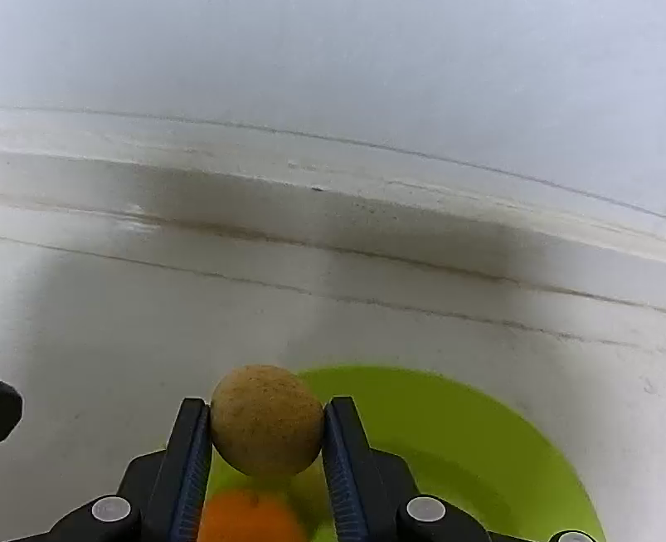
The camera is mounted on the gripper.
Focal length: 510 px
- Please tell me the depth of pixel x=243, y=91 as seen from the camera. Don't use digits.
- Twenty-two centimetres
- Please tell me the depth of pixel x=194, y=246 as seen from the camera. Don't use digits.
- Twenty-seven centimetres
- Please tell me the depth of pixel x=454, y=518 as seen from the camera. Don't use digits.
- Eight centimetres
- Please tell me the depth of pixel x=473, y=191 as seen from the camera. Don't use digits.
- Twenty-five centimetres
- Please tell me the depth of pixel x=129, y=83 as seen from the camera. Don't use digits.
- Twenty-two centimetres
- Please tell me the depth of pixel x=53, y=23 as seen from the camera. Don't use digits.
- Nineteen centimetres
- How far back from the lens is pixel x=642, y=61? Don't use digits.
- Eighteen centimetres
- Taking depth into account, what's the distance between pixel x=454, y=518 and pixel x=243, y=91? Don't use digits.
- Twenty centimetres
